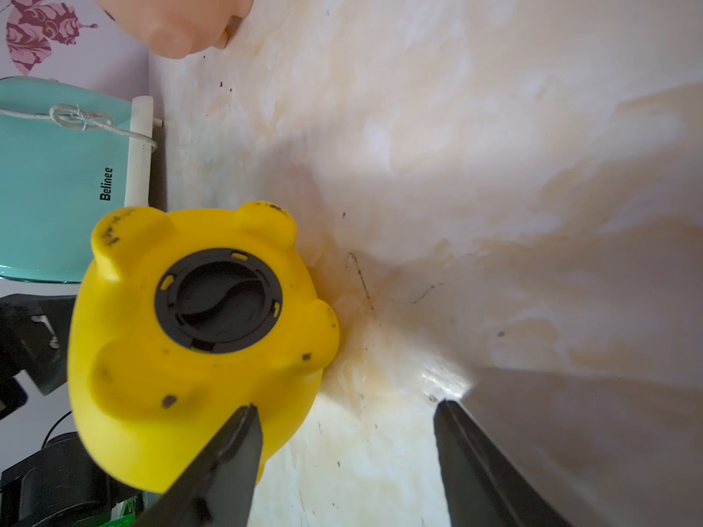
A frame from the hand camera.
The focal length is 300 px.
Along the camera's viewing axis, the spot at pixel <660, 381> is 7 cm out.
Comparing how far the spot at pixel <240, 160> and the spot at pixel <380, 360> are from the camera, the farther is the spot at pixel <240, 160>.
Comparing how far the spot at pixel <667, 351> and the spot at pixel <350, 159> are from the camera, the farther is the spot at pixel <350, 159>.
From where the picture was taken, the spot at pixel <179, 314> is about 11 cm away.
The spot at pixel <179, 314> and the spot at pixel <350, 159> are 10 cm apart.
